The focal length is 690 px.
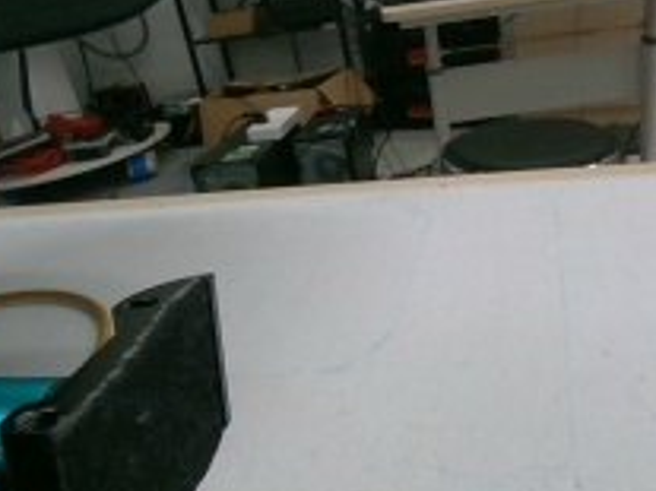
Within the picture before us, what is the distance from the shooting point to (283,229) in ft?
1.383

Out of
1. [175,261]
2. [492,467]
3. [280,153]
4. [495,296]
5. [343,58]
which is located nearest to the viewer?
[492,467]

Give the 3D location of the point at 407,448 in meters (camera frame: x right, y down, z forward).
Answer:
(0.026, 0.066, 0.221)

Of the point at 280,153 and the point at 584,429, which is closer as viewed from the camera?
the point at 584,429

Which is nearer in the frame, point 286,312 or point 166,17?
point 286,312

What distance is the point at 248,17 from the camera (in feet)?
10.811

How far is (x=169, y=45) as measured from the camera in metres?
3.547

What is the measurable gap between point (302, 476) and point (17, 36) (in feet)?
0.513

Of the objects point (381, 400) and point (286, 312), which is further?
point (286, 312)

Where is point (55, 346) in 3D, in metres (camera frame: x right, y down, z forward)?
(-0.125, 0.048, 0.338)

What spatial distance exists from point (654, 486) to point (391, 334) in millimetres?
129

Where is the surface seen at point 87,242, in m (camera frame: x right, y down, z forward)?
(-0.151, -0.001, 0.466)

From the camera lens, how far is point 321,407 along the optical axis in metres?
0.253

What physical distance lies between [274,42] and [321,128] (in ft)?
5.421

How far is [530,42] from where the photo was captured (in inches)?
96.89

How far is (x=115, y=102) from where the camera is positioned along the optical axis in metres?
3.491

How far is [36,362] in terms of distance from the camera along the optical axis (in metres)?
0.328

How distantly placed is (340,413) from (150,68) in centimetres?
359.8

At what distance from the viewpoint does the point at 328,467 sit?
0.221 meters

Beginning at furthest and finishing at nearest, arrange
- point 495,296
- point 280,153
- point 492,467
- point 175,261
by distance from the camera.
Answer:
point 280,153 > point 175,261 > point 495,296 > point 492,467

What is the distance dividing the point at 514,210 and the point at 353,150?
1552 mm

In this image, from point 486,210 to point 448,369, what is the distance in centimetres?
15.5

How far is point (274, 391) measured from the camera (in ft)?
0.878
